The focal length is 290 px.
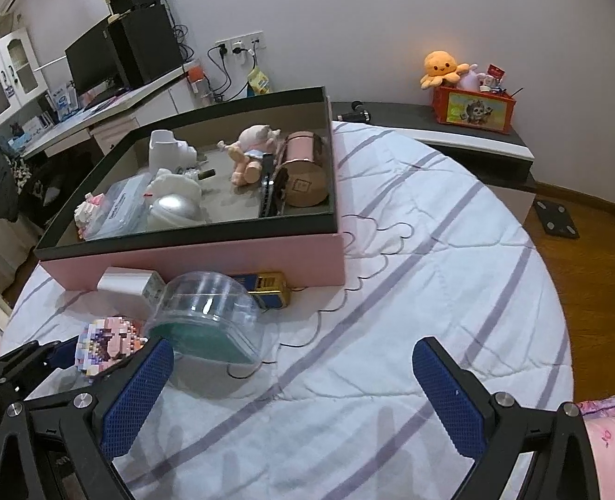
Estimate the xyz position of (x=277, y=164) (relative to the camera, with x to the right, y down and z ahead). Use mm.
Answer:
(-25, -72, 233)

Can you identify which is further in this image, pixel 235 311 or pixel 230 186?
pixel 230 186

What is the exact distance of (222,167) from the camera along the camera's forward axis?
11.82 inches

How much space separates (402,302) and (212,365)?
0.122 m

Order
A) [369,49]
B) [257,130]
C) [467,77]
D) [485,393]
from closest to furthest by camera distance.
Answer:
1. [485,393]
2. [257,130]
3. [467,77]
4. [369,49]

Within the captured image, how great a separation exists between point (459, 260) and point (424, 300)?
0.043 metres

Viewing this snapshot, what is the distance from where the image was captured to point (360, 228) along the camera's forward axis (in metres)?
0.212

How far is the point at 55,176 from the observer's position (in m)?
1.208

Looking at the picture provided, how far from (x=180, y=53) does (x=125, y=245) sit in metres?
1.432

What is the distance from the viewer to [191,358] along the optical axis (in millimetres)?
160

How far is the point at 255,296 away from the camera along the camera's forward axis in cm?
17.0

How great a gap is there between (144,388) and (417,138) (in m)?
1.021

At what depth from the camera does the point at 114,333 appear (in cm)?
14.1

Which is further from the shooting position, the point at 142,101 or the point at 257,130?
the point at 142,101

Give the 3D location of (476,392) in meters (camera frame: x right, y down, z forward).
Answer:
(0.052, 0.042, 0.068)

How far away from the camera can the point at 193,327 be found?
0.127m

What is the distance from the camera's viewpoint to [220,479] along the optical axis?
0.108 meters

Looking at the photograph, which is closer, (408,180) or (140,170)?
(408,180)

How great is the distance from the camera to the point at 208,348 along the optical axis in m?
0.140

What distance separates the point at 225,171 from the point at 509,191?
41.99 inches

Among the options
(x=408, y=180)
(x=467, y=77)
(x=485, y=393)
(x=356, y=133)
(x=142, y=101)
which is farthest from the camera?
(x=142, y=101)

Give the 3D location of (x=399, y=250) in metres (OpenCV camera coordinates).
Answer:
(0.064, 0.000, 0.193)

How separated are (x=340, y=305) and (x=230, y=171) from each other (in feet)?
0.643
